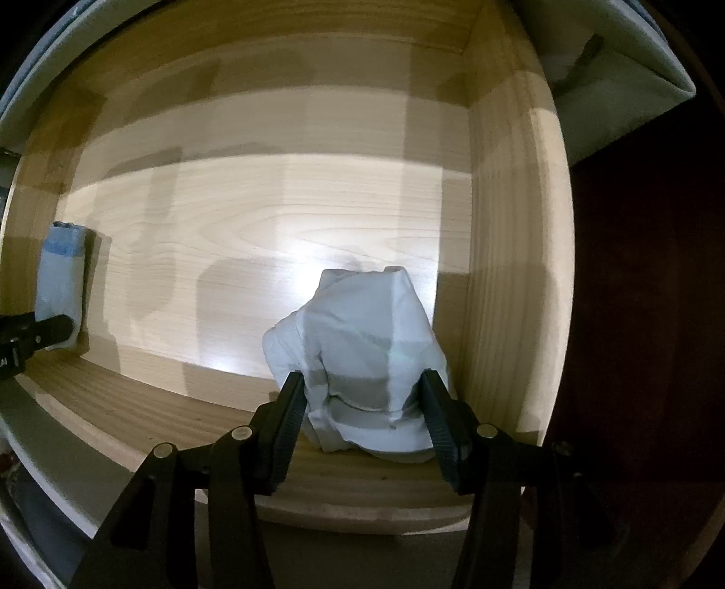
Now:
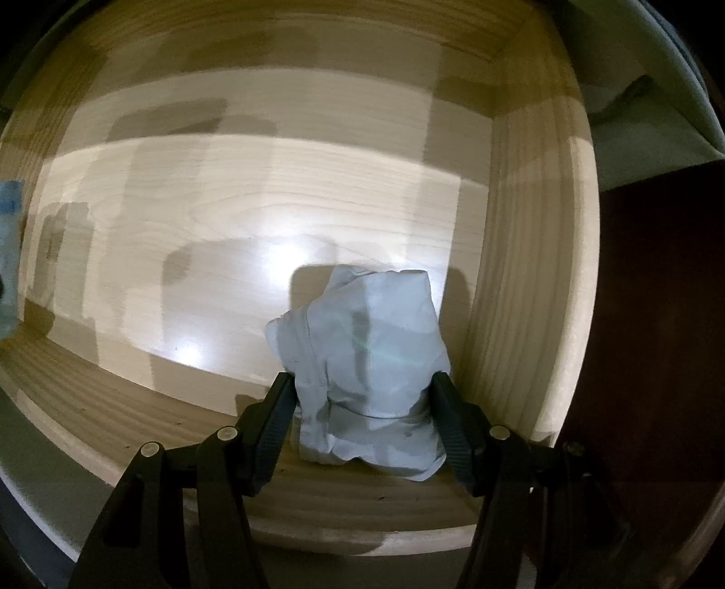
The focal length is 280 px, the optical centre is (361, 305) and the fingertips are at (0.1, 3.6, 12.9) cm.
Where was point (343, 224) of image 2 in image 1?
[335, 227]
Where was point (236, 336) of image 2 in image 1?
[254, 339]
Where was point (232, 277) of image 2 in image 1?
[242, 286]
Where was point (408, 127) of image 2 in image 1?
[388, 129]
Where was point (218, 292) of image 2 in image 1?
[230, 301]
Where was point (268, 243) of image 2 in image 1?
[271, 251]
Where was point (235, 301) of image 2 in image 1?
[247, 307]
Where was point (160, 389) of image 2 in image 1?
[189, 395]
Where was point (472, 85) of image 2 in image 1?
[446, 80]
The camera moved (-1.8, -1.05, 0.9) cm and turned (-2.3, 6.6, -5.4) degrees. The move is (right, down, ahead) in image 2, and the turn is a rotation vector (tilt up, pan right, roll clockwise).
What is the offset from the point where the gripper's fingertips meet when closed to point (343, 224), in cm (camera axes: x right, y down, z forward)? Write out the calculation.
Same point in image 1: (335, 227)
Lens distortion: small
With the camera's turn undone = (335, 227) rotated by (2.3, -6.6, 5.4) degrees = (310, 210)
Parallax in x = 310 - 343 = -33 px
Pixels from centre = 310 - 361 = -51 px
Depth = (focal length * move right - pixels from centre * move ahead) / parallax = (280 * (-1.8) - (-51) * 0.9) / (-33) = (-504 - (-45.9)) / (-33) = -458.1 / (-33) = 13.9 cm
Right of the camera = (x - centre x) * depth / focal length = (343 - 361) * 13.9 / 280 = -0.9 cm
Down from the camera = (y - centre y) * depth / focal length = (224 - 305) * 13.9 / 280 = -4.0 cm
From the fingertips = (right, down, depth) - fingertips = (-0.9, -4.0, 13.9) - (0.1, 3.6, 12.9) = (-1.0, -7.6, 1.0) cm
Between the fingers? no
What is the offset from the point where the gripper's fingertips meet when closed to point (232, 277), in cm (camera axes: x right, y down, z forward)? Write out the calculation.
Same point in image 1: (242, 286)
Lens distortion: small
With the camera's turn undone = (242, 286) rotated by (2.3, -6.6, 5.4) degrees = (204, 260)
Parallax in x = 204 - 232 = -28 px
Pixels from centre = 204 - 361 = -157 px
Depth = (focal length * move right - pixels from centre * move ahead) / parallax = (280 * (-1.8) - (-157) * 0.9) / (-28) = (-504 - (-141.3)) / (-28) = -362.7 / (-28) = 13.0 cm
Right of the camera: about -6.5 cm
Down from the camera: about -1.4 cm
From the fingertips = (right, down, depth) - fingertips = (-6.5, -1.4, 13.0) - (0.1, 3.6, 12.9) = (-6.6, -5.0, 0.1) cm
Between the fingers? no
